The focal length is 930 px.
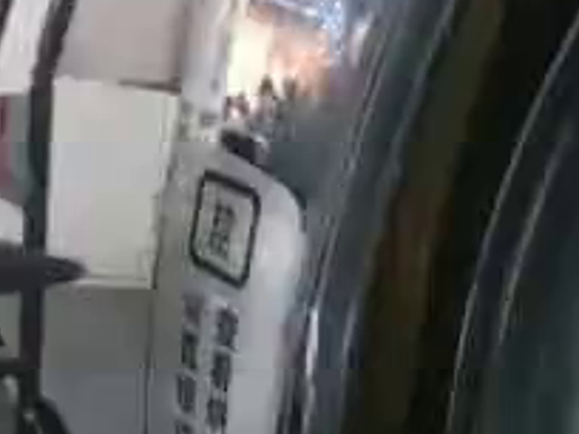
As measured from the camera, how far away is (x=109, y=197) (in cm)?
307.1

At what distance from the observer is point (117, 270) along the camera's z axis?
3.10 meters

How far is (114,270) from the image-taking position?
3093mm

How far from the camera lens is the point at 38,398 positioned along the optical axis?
3.464ft

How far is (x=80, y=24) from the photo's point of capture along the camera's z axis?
1374 millimetres
